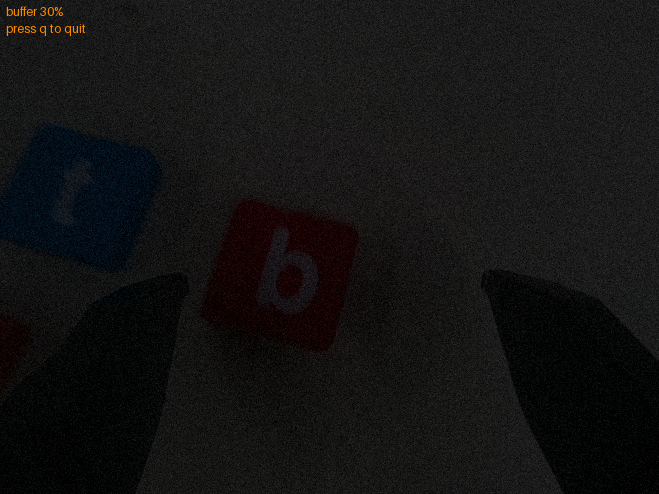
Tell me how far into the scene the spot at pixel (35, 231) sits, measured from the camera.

~10.5 centimetres

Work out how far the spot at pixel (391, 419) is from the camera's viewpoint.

~10.8 centimetres

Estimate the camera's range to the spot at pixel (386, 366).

~11.3 centimetres

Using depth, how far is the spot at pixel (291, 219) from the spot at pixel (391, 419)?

~5.6 centimetres

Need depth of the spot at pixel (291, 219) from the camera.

~11.0 centimetres

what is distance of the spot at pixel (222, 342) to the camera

~11.2 centimetres

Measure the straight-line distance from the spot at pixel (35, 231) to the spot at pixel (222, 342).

~5.4 centimetres

